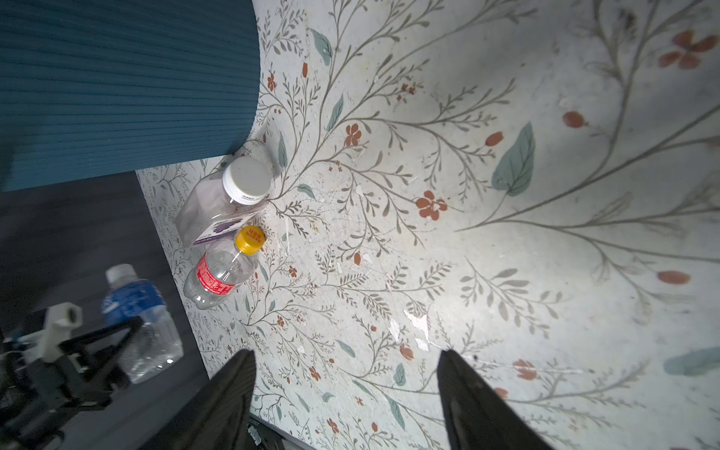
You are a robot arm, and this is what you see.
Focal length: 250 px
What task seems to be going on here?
A robot seems to be picking up or placing a bottle with its gripper at the left side.
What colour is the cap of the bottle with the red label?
Yellow-orange
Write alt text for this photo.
A robot's wrist camera looks down on a floral-patterned surface with bottles and a white-lidded container on it, while another gripper reaches in at the left.
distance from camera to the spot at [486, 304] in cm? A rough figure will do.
Estimated at 15 centimetres.
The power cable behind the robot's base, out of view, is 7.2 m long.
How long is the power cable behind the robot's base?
7.2 m
